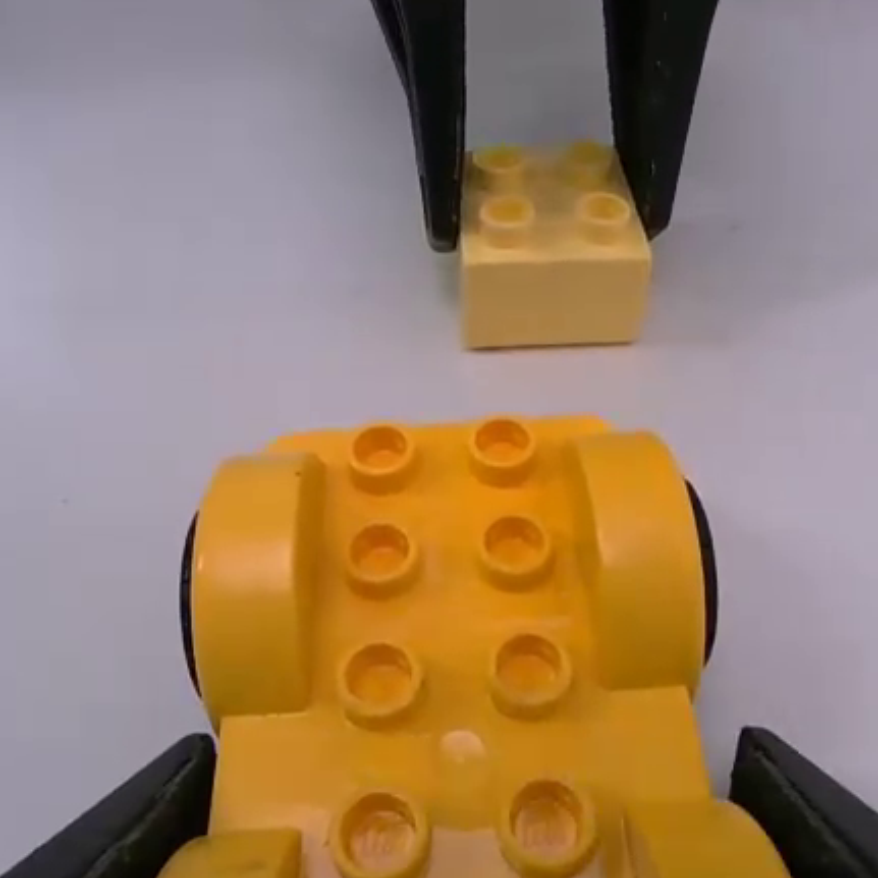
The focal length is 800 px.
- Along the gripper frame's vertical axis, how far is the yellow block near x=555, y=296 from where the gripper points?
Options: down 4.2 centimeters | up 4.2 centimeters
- up 4.2 centimeters
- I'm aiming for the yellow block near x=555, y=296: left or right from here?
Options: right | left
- right
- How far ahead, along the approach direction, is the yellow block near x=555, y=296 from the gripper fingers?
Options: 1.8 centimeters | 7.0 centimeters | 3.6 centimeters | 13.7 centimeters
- 7.0 centimeters
